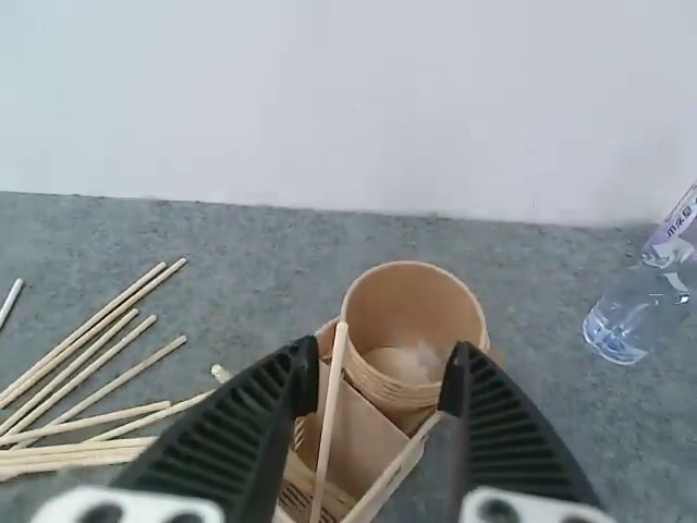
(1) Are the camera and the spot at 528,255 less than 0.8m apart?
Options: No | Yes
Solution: Yes
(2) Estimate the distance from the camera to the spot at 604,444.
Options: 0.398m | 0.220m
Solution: 0.398m
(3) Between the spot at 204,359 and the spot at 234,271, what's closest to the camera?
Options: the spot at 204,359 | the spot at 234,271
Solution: the spot at 204,359
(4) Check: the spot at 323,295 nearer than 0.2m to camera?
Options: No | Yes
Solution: No
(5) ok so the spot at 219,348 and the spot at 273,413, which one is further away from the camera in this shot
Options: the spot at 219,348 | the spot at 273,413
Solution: the spot at 219,348
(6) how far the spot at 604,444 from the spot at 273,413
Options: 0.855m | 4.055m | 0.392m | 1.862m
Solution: 0.392m
